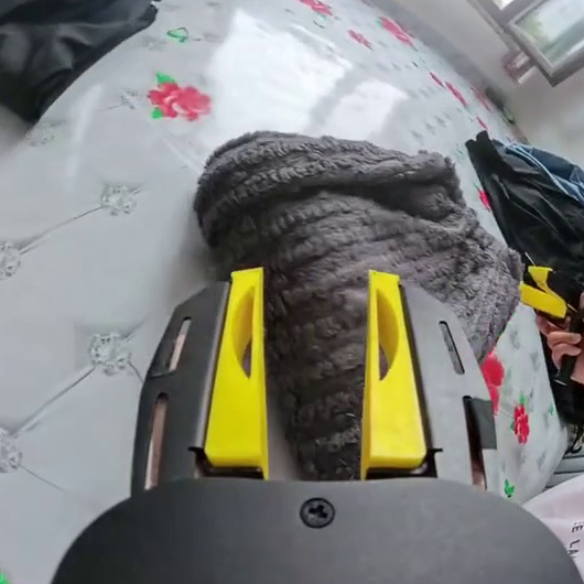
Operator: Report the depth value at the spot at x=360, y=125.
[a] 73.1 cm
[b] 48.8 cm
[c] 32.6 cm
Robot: b
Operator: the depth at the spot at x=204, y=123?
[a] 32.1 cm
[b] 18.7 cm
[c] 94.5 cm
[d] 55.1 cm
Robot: a
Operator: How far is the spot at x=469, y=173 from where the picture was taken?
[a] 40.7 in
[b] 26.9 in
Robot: b
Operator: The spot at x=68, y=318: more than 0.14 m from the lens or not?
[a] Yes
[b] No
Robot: a
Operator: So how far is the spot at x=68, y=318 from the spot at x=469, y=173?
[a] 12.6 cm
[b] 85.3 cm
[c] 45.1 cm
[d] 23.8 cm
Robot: b
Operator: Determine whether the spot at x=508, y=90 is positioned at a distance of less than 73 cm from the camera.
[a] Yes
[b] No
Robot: b
